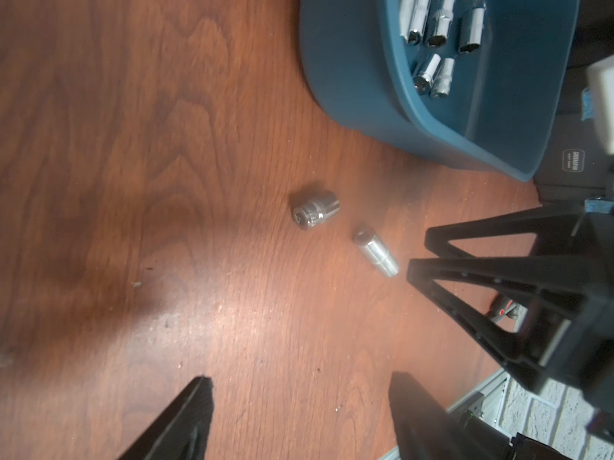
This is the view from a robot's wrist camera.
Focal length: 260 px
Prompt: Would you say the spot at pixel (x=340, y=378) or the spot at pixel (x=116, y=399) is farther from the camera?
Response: The spot at pixel (x=340, y=378).

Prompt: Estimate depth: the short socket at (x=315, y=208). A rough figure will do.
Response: 148 mm.

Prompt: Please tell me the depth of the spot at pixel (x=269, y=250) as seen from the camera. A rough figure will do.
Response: 150 mm.

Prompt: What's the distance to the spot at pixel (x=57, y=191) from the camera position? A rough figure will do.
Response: 91 mm.

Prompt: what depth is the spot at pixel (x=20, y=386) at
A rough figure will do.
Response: 93 mm.

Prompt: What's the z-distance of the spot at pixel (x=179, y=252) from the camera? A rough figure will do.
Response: 120 mm.

